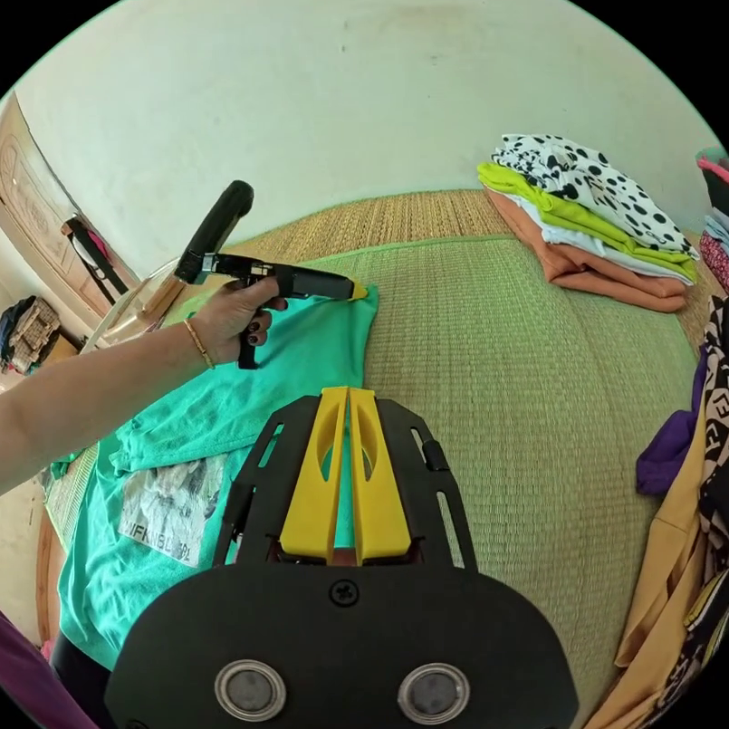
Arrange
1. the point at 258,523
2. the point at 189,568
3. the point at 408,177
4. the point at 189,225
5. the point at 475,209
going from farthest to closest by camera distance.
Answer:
1. the point at 189,225
2. the point at 408,177
3. the point at 475,209
4. the point at 189,568
5. the point at 258,523

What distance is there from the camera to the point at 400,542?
2.18 inches

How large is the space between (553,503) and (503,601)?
0.173 meters

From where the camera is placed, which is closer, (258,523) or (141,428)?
(258,523)

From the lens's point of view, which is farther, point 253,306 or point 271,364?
point 271,364

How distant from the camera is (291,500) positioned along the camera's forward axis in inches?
2.52

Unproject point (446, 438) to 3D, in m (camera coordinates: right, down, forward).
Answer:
(0.073, 0.063, 0.211)

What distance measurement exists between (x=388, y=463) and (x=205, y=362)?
250mm

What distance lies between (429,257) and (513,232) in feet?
0.568

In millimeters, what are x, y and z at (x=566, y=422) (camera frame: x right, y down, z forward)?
(183, 45, 185)

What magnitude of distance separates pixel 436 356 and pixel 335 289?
0.470 ft

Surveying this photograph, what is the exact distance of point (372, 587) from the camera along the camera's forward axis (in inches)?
1.59

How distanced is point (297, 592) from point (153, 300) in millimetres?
805

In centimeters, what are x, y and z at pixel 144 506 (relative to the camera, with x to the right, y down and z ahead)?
(-30.9, 19.1, 23.3)

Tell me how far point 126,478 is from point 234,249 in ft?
2.243

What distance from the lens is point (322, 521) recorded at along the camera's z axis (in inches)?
2.34

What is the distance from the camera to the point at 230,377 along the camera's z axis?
1.071 feet

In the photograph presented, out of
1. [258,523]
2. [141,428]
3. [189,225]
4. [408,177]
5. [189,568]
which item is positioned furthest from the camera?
[189,225]

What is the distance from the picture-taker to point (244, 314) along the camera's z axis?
251mm

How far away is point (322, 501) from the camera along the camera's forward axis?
0.065 m

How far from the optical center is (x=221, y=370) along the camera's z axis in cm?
34.1

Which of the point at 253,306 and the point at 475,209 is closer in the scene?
the point at 253,306

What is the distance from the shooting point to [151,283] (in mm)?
726
